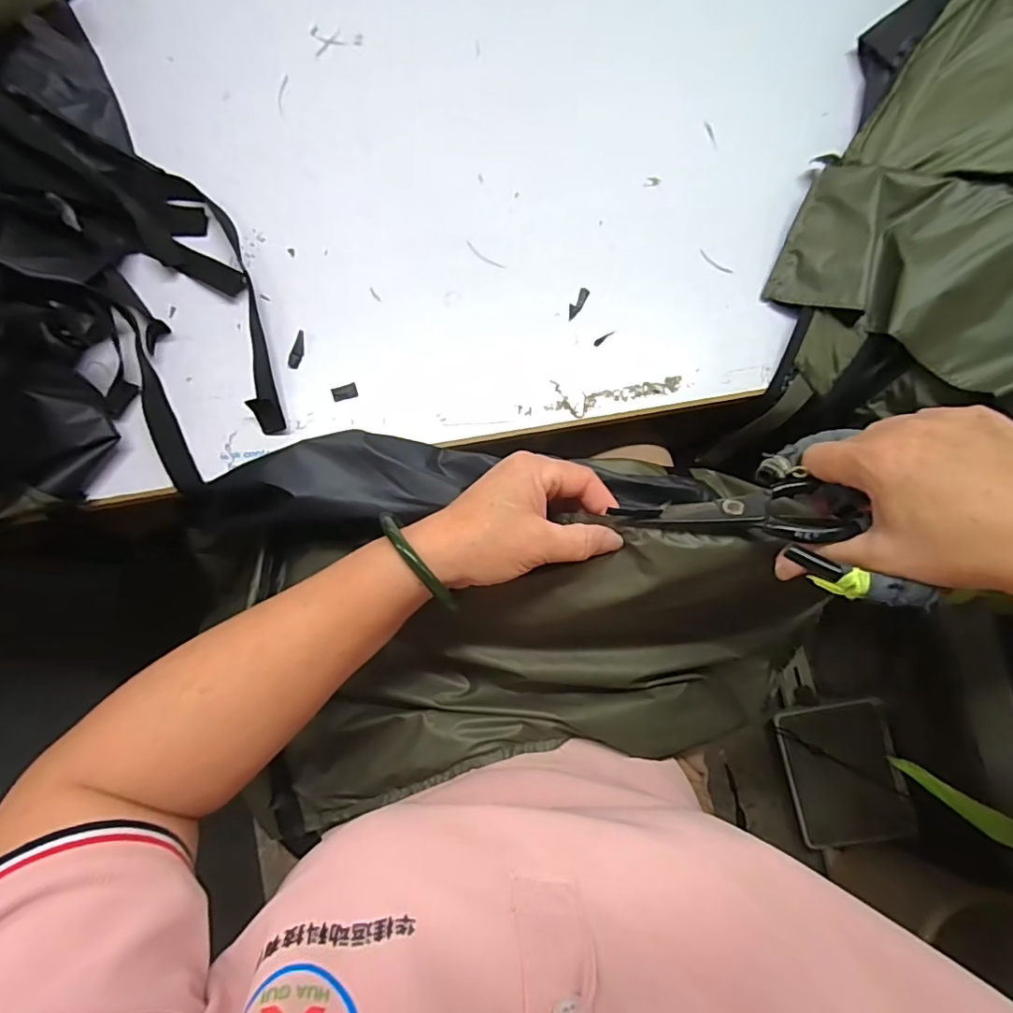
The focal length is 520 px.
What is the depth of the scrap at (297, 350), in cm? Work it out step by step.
Endpoints: (303, 331), (289, 368)
Actual size ≈ 3.2 cm
Size in the image = √((303 - 289)² + (368 - 331)²) = 40 px
Depth = focal length · actual size / size in the image = 520 · 3.2 / 40 = 41.6 cm
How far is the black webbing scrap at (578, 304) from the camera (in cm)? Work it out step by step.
Endpoints: (587, 289), (568, 319)
Actual size ≈ 3.0 cm
Size in the image = √((587 - 568)² + (319 - 289)²) = 36 px
Depth = focal length · actual size / size in the image = 520 · 3.0 / 36 = 43.3 cm
